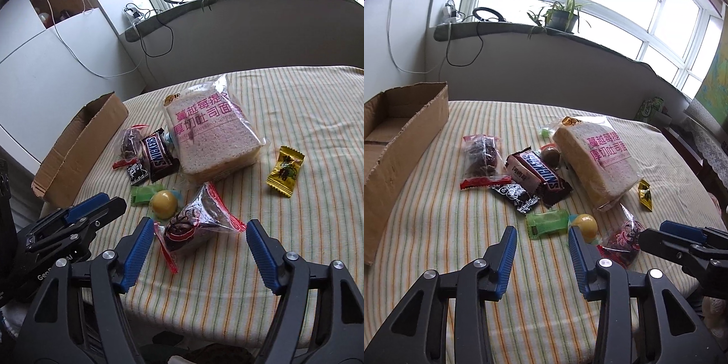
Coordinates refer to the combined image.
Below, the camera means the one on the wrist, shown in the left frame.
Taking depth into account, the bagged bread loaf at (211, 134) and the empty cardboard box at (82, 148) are 23.7 centimeters apart.
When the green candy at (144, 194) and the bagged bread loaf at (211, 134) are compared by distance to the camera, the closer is the bagged bread loaf.
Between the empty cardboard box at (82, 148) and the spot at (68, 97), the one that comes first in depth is the empty cardboard box at (82, 148).
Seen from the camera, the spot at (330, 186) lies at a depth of 11.8 centimeters.
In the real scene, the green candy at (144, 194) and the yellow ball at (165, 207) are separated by 4.5 centimeters, point to point.
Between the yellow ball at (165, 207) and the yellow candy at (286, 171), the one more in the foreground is the yellow candy.
